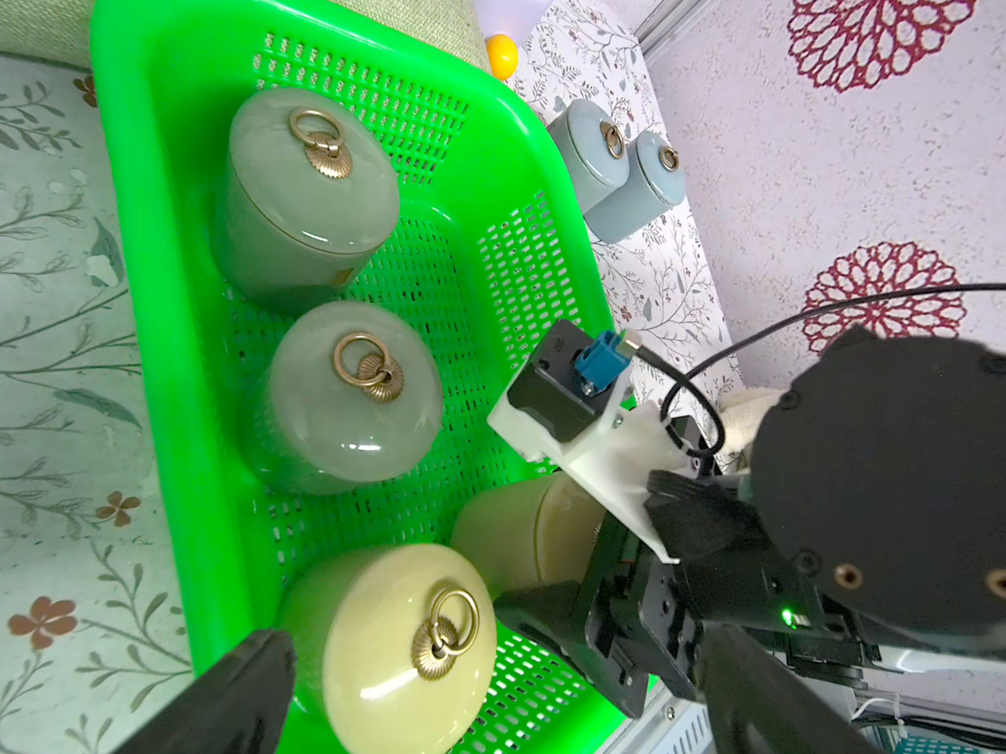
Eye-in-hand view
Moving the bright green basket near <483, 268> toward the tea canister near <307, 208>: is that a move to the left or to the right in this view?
Left
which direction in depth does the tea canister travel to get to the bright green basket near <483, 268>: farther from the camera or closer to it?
Farther
